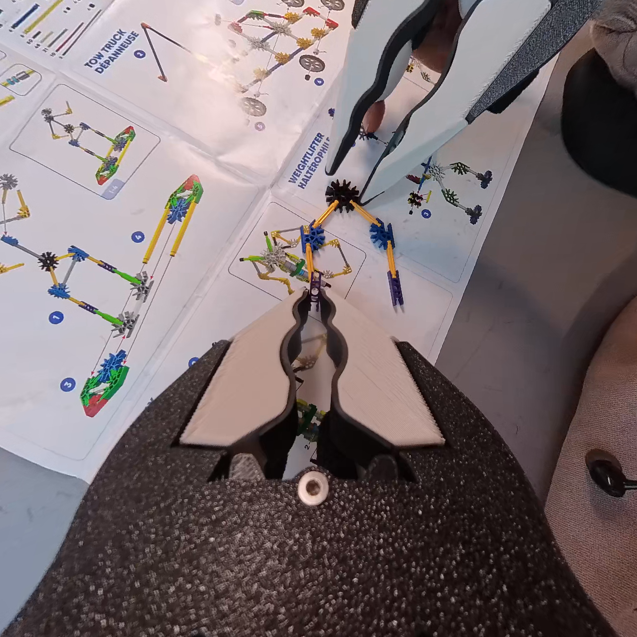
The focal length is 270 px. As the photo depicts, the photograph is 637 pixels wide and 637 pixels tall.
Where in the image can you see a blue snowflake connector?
[312, 238]

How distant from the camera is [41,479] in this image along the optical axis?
129 mm

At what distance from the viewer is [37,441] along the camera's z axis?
131 mm

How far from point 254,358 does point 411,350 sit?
2.12 inches

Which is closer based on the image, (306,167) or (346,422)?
(346,422)

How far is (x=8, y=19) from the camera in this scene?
0.166 m

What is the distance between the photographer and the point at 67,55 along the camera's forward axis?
0.168m

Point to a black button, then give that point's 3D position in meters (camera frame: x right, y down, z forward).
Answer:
(603, 472), at (0.135, 0.073, 0.127)

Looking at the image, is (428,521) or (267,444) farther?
(267,444)

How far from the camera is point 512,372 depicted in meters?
0.172

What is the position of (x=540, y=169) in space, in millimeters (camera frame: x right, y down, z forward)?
(169, -114, 203)

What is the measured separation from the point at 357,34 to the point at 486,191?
13.0 cm

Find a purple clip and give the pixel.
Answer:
[315,288]

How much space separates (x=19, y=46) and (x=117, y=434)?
0.242 meters

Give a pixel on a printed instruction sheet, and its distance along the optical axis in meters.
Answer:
(206,144), 0.170 meters

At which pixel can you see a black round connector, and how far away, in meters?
[342,195], 0.176 meters

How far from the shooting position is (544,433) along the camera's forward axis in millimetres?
167

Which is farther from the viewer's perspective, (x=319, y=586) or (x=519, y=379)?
(x=519, y=379)

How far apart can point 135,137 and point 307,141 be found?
10.7 cm

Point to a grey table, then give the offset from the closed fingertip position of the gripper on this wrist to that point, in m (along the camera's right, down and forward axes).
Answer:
(517, 275), offset (0.137, -0.015, 0.032)

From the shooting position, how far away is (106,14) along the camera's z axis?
6.92 inches

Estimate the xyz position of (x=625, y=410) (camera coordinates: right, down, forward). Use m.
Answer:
(0.160, 0.048, 0.140)

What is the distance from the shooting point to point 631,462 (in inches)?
5.14
